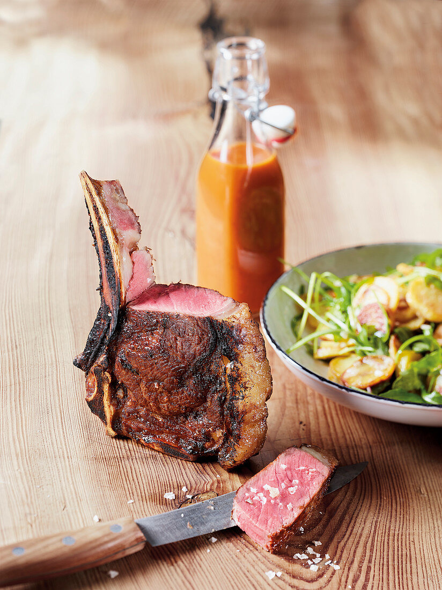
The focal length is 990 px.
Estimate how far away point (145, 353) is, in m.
0.579
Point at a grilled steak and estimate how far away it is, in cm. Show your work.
Pixel: (168, 349)
Endpoints: (81, 175), (234, 465)
Apparent size = √((234 − 81)² + (465 − 175)²) = 328 px
True size ≈ 19.5 cm
Depth = focal length × true size ÷ apparent size = 990 × 19.5 ÷ 328 = 58.9 cm
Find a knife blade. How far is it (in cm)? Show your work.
Pixel: (214, 513)
Endpoints: (144, 534), (365, 466)
Apparent size = √((365 − 144)² + (534 − 466)²) = 231 px
True size ≈ 13.0 cm
Depth = focal length × true size ÷ apparent size = 990 × 13.0 ÷ 231 = 55.7 cm
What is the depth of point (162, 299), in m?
0.599
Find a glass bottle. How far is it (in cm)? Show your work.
Pixel: (239, 183)
Endpoints: (239, 37), (241, 301)
Apparent size = √((241 − 239)² + (301 − 37)²) = 264 px
True size ≈ 19.5 cm
Depth = focal length × true size ÷ apparent size = 990 × 19.5 ÷ 264 = 73.1 cm
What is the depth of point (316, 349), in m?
0.692
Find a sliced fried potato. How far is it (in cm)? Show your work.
Pixel: (368, 371)
Endpoints: (341, 381), (394, 363)
Apparent size = √((394 − 341)² + (381 − 363)²) = 56 px
True size ≈ 3.6 cm
Depth = focal length × true size ÷ apparent size = 990 × 3.6 ÷ 56 = 63.6 cm
